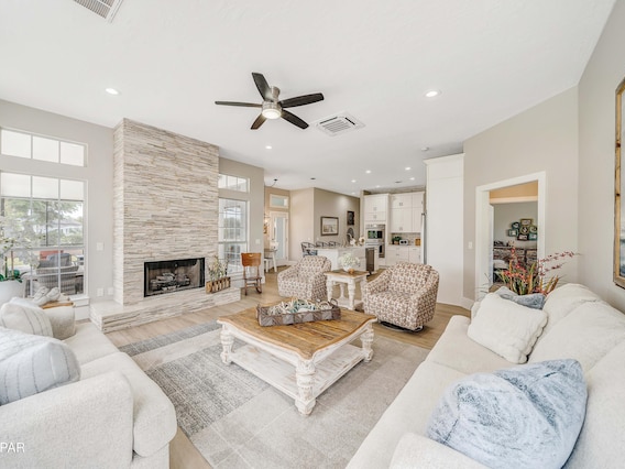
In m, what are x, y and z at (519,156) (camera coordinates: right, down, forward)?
(2.67, -1.01, 3.38)

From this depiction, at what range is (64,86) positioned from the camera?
8.50 feet

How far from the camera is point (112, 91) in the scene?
8.87ft

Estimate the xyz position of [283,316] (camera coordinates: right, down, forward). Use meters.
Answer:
(-0.28, 0.75, 2.24)

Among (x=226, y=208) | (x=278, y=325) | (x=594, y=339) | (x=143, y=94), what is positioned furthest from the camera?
(x=226, y=208)

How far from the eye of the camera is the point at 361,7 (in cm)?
175

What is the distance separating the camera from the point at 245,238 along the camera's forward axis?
5.85m

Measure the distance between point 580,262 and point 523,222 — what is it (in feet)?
20.1

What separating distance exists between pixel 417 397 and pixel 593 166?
2.53 m

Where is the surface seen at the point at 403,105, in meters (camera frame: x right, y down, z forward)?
(1.10, -1.60, 3.12)

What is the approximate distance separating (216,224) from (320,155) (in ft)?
8.31

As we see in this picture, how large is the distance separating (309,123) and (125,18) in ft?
7.35

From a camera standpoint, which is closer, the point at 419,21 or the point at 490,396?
the point at 490,396

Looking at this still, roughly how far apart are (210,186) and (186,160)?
0.61 m

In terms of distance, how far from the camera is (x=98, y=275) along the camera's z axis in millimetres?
3617

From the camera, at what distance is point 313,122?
11.5 feet

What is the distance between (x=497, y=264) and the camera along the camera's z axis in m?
7.33

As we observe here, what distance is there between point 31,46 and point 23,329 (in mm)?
2409

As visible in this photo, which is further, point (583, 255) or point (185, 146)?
point (185, 146)

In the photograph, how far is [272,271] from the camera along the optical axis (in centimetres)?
812

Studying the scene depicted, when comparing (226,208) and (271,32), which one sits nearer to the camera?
(271,32)

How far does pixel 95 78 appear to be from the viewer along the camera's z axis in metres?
2.47

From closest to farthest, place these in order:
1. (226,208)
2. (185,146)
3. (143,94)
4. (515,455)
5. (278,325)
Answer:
(515,455), (278,325), (143,94), (185,146), (226,208)
